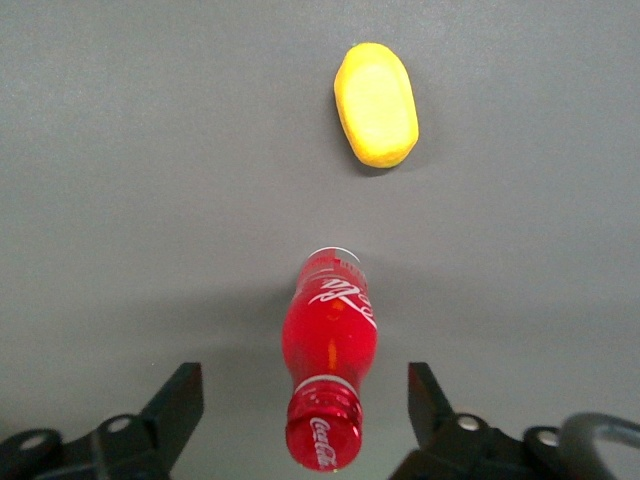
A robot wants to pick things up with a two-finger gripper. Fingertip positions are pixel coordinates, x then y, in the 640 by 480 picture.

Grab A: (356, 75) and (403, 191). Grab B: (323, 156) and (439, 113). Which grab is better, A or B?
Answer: B

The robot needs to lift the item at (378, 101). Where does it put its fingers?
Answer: [[326, 126], [421, 94]]

